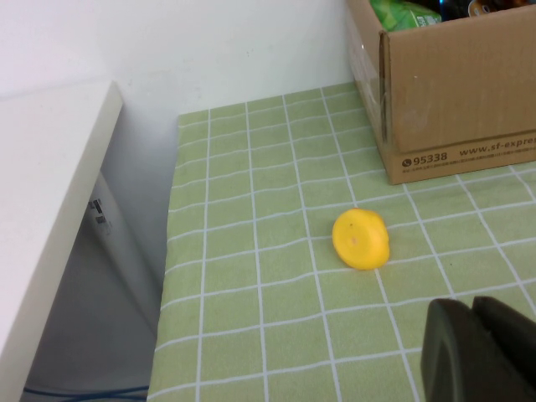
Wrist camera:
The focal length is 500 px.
Input: Looking at the picture, what's the actual width of the yellow duck?
a: 2.0 centimetres
b: 4.8 centimetres
c: 7.6 centimetres
d: 3.1 centimetres
Output: b
Input: What's the distance from my viewpoint to the white desk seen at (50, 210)?
a: 29.6 centimetres
b: 47.2 centimetres
Output: b
Input: How far into the scene is the yellow duck, counting from the camera?
a: 40.9 centimetres
b: 5.8 centimetres
c: 11.2 centimetres
d: 21.4 centimetres
Output: a
Input: I need the actual distance from the white desk to the yellow duck seen at (360, 239), not the on-screen one.
a: 13.8 centimetres
b: 28.4 centimetres
c: 120.4 centimetres
d: 58.4 centimetres
Output: b
